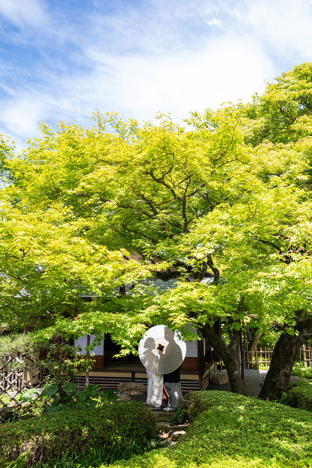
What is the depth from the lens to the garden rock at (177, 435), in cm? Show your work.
Edges: (170, 439), (184, 431)
Actual size across the line of sight ~ 40.3 cm
Size in the image = sqrt((184 - 170)**2 + (439 - 431)**2) = 16 px
Focal length ~ 330 px
Distance = focal length * actual size / size in the image = 330 * 40.3 / 16 = 831.2 cm
